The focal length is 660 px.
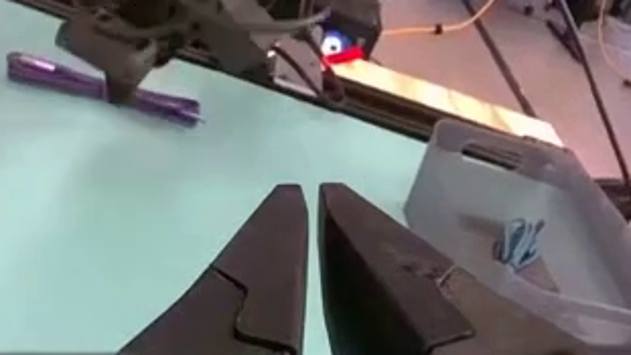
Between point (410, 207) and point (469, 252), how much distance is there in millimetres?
87

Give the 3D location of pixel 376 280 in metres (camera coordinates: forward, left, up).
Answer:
(0.075, -0.006, -0.011)

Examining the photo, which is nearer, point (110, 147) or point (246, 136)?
point (110, 147)

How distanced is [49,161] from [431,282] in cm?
42.9

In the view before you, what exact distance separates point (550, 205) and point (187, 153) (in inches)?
12.65

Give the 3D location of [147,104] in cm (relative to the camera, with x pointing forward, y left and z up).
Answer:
(54.4, 14.1, 6.1)

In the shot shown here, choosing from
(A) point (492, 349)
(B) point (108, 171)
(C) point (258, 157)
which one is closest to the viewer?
(A) point (492, 349)

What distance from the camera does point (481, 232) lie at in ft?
1.975

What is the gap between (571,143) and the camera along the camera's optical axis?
122.37 inches

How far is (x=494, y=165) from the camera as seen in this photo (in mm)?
605

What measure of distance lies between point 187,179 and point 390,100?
292mm

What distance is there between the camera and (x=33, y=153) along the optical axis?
0.453 meters

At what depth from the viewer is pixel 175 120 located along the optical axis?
1.800ft

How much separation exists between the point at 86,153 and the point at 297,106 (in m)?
0.229

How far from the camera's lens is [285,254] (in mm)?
80

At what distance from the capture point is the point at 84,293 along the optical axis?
1.239 ft

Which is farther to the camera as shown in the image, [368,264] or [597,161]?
[597,161]

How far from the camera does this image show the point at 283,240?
0.276ft

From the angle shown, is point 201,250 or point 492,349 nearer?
point 492,349

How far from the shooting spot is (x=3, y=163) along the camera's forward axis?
0.435 metres

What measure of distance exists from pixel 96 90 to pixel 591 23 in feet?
15.555

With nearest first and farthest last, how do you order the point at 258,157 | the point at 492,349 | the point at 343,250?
the point at 492,349 → the point at 343,250 → the point at 258,157

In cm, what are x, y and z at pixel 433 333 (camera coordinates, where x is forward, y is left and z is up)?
(6.5, -1.1, -1.4)
